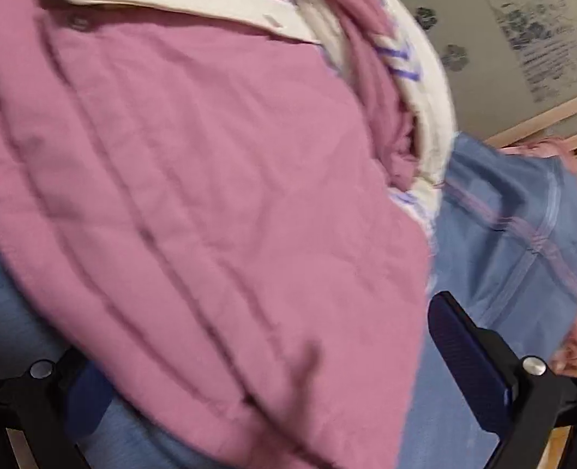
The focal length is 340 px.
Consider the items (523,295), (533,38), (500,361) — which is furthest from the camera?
(533,38)

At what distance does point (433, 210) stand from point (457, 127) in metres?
0.821

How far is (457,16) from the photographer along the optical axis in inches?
31.57

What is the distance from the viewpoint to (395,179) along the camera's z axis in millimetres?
342

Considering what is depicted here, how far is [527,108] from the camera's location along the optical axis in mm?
862

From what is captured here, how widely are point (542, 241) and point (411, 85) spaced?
510 millimetres

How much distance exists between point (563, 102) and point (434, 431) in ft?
3.703

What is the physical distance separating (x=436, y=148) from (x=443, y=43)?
0.808 m

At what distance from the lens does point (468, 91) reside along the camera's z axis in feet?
3.022

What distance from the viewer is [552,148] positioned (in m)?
0.728

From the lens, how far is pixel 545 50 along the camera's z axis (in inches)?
28.79

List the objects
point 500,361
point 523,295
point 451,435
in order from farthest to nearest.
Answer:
1. point 523,295
2. point 451,435
3. point 500,361

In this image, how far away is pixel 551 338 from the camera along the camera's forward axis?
548mm

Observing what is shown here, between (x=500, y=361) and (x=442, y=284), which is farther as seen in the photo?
(x=442, y=284)

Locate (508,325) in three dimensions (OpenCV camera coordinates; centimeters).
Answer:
(45.2, 20.0, 57.5)

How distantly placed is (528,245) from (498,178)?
0.582 feet

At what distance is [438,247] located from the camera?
0.500 meters

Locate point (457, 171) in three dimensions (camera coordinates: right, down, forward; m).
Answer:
(0.389, -0.138, 0.696)

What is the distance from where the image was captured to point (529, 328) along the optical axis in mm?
565

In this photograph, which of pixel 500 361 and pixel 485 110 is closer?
pixel 500 361

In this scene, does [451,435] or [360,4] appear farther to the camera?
[451,435]

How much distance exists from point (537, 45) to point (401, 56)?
0.936 m

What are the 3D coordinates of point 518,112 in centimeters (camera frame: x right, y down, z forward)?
(77.3, -38.8, 88.3)
